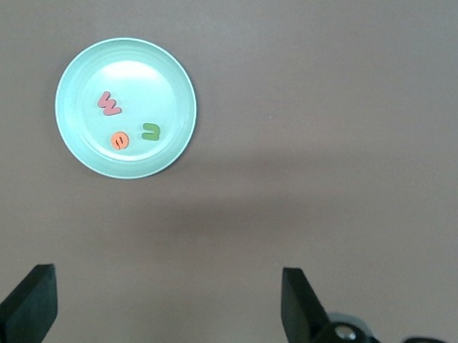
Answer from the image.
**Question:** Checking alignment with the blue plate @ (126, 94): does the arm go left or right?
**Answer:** left

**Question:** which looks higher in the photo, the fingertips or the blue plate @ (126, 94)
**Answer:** the blue plate @ (126, 94)

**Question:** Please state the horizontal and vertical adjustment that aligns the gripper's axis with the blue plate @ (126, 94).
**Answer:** left: 8.8cm; up: 7.3cm

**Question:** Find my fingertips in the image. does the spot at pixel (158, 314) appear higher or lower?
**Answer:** lower

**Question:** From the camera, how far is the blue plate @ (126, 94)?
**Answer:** roughly 55.4cm

